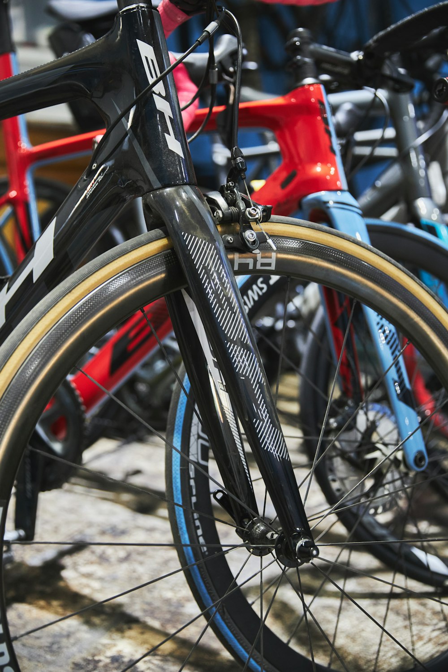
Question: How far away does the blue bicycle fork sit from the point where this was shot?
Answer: 47.0 in

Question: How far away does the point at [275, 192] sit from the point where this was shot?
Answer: 50.1 in

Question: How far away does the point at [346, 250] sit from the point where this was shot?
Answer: 39.1 in

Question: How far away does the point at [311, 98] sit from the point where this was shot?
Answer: 49.5 in

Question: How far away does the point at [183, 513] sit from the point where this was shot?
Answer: 43.1 in

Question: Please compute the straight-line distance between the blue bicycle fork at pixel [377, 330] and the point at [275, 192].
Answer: 9.4 in

